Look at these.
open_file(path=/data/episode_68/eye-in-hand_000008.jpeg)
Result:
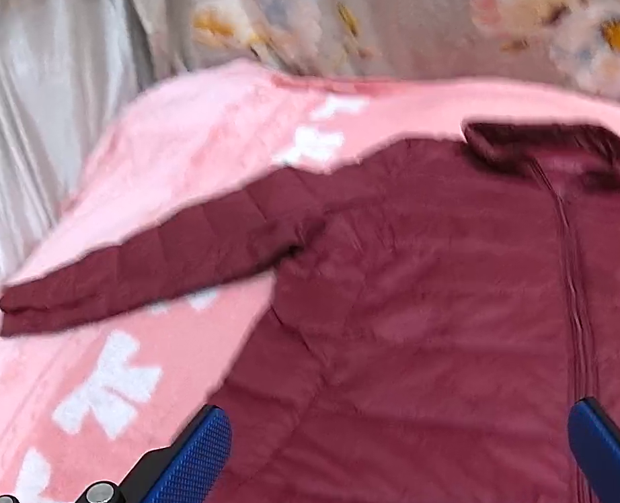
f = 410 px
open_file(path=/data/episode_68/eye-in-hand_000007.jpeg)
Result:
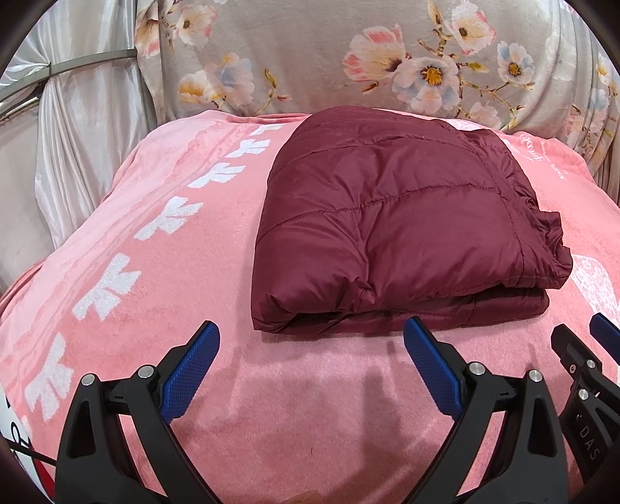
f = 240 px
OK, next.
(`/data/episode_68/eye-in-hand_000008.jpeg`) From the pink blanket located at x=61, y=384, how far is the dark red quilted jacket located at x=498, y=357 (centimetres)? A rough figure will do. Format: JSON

{"result_cm": 39}

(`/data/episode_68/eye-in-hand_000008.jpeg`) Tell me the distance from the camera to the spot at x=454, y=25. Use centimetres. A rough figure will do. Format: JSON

{"result_cm": 60}

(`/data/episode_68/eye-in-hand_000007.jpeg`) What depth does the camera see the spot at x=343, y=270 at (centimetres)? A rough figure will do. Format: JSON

{"result_cm": 12}

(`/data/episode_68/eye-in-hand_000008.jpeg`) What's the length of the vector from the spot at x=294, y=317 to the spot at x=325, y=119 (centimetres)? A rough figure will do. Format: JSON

{"result_cm": 45}

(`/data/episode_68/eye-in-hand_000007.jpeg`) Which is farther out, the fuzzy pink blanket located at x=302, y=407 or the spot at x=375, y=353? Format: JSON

{"result": "spot at x=375, y=353"}

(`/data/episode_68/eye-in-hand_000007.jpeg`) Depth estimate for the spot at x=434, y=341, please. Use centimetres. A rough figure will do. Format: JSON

{"result_cm": 8}

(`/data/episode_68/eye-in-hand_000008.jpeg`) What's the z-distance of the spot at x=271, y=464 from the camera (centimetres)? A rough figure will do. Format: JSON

{"result_cm": 22}

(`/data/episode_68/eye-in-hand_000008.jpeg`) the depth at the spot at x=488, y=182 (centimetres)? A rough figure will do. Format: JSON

{"result_cm": 44}

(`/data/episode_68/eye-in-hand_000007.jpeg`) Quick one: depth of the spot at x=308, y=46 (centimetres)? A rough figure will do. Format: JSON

{"result_cm": 47}

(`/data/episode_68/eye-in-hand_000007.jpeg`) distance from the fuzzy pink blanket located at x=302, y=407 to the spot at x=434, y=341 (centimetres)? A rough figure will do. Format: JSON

{"result_cm": 8}

